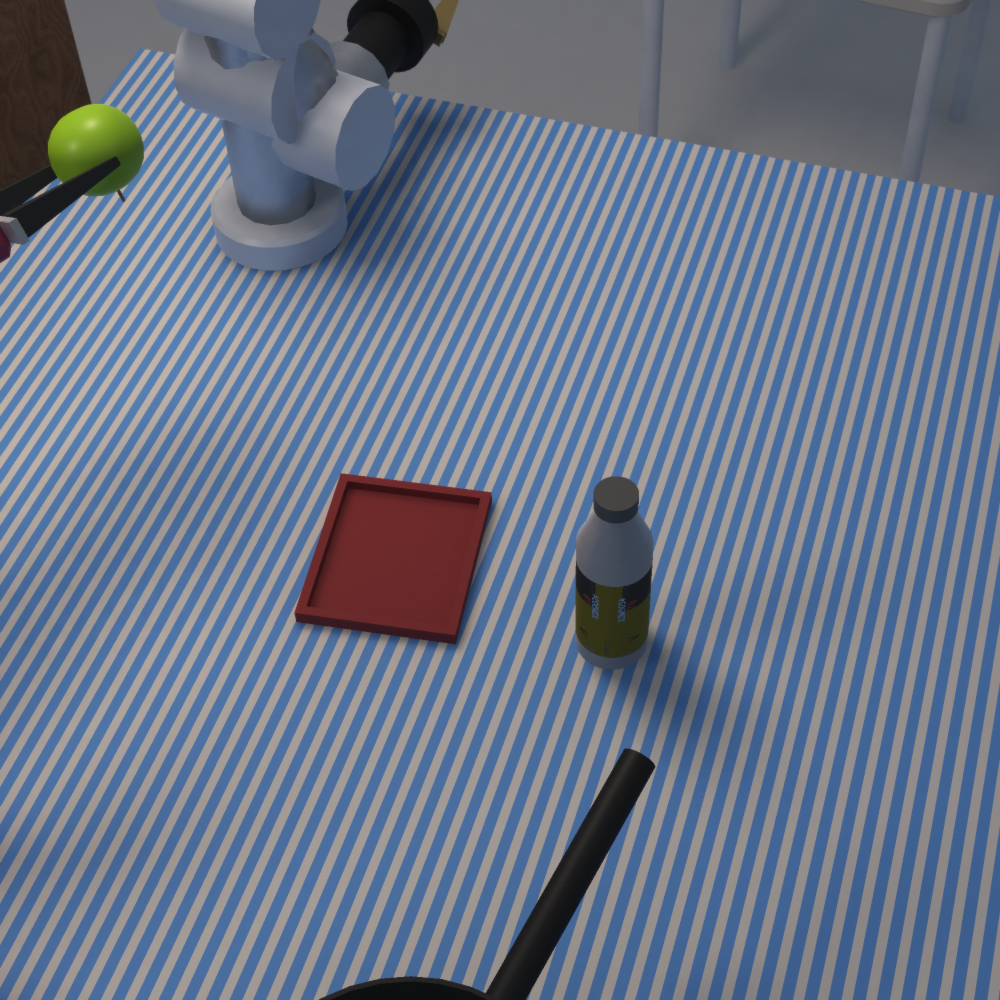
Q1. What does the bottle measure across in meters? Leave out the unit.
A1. 0.05

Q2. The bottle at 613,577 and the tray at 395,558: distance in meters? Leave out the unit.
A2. 0.22

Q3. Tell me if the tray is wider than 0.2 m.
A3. No.

